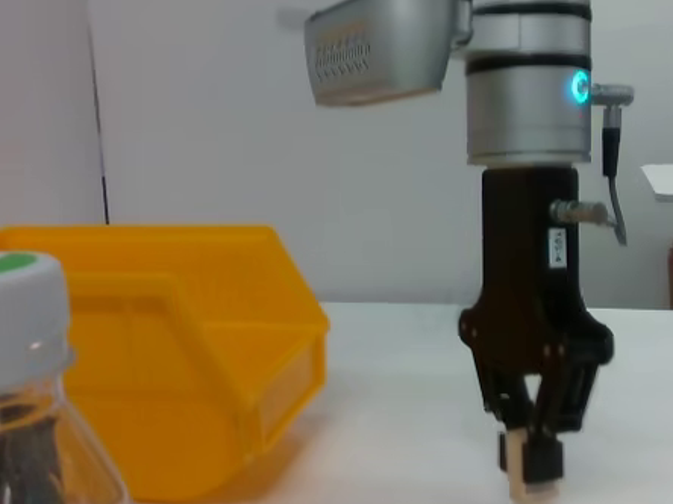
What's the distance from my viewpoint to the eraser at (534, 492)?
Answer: 42.0 cm
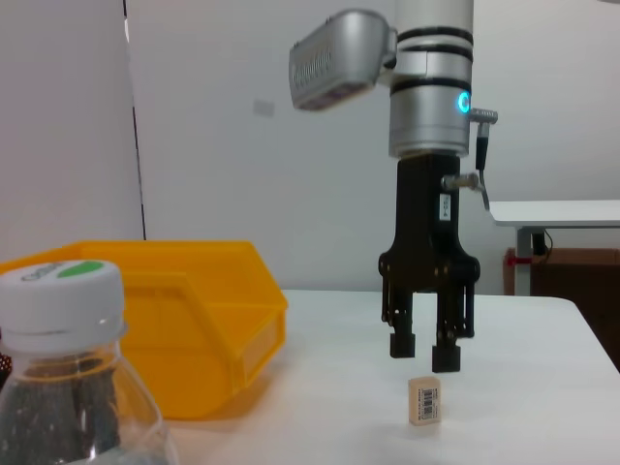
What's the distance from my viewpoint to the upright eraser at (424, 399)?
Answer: 42.3 cm
